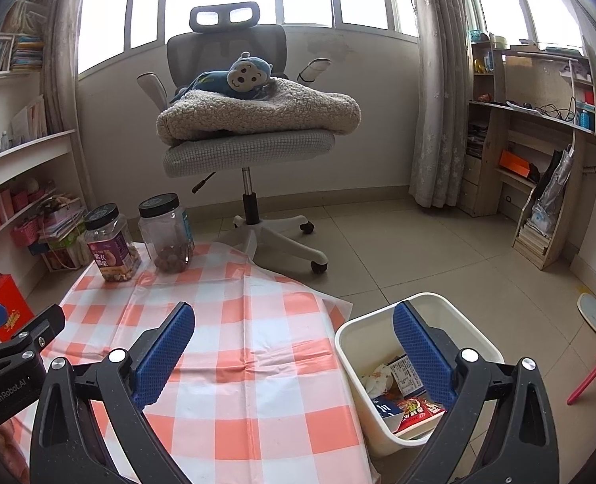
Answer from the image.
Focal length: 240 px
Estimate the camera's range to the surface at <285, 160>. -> approx. 59.7 cm
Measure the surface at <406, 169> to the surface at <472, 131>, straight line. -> approx. 53.5 cm
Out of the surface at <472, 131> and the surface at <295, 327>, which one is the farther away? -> the surface at <472, 131>
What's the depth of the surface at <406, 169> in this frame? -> approx. 142.8 cm
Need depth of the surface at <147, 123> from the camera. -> approx. 101.8 cm
